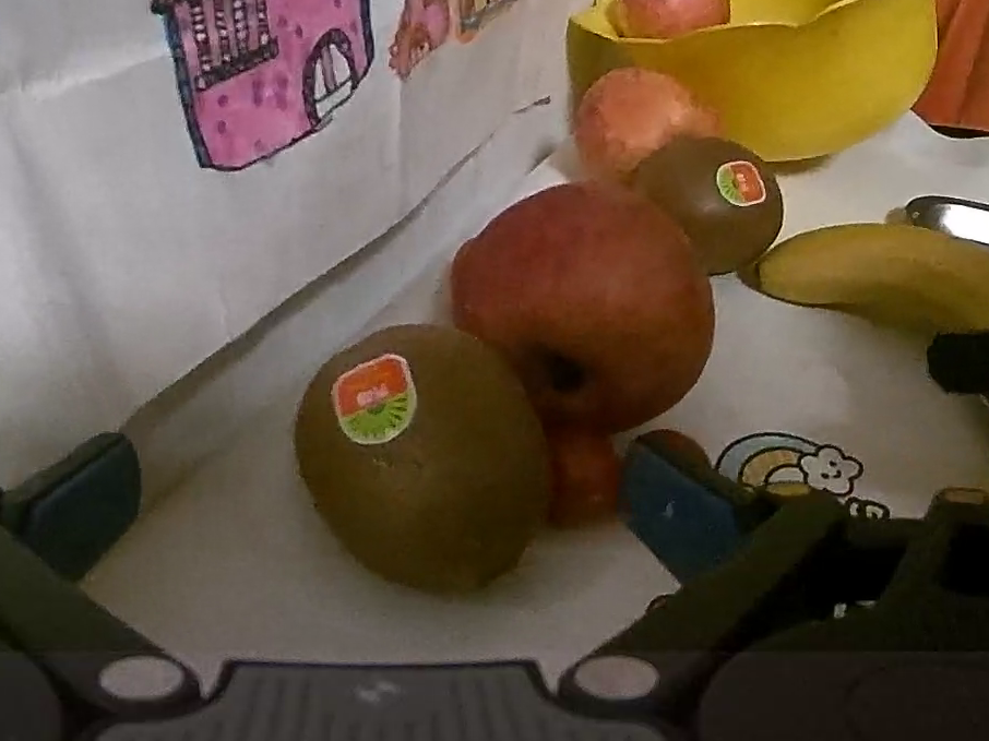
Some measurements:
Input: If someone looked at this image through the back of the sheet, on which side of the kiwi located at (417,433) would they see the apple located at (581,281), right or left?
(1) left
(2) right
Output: (1) left
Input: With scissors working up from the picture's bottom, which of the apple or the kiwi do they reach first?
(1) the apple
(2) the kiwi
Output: (2) the kiwi
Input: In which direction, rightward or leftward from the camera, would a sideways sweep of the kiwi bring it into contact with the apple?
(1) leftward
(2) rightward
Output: (2) rightward
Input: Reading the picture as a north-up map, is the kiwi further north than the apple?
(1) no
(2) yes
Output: (1) no
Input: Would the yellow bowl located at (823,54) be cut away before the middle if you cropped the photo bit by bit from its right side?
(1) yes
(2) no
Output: (1) yes
